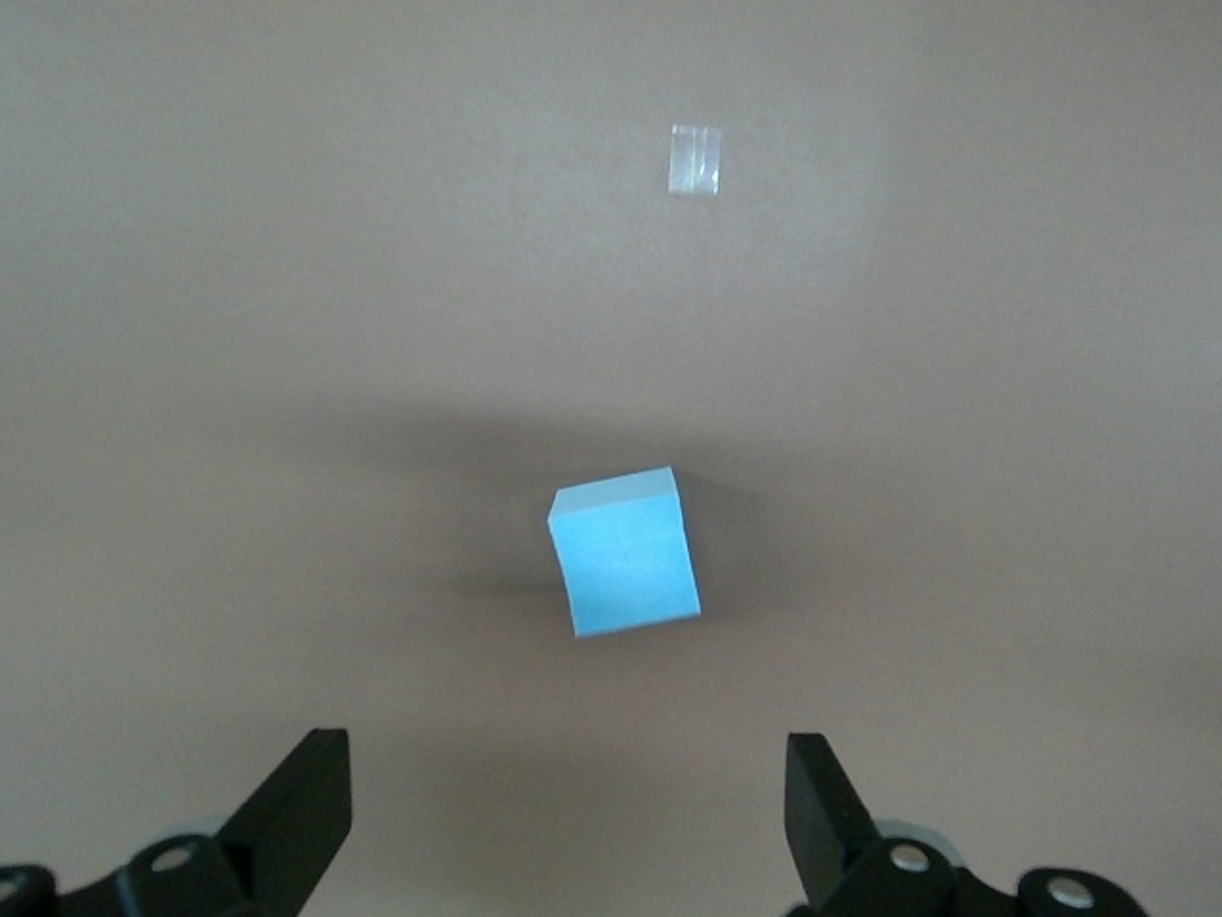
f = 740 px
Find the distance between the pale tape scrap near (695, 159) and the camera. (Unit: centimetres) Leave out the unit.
35.8
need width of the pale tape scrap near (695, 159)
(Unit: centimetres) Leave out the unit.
2.5
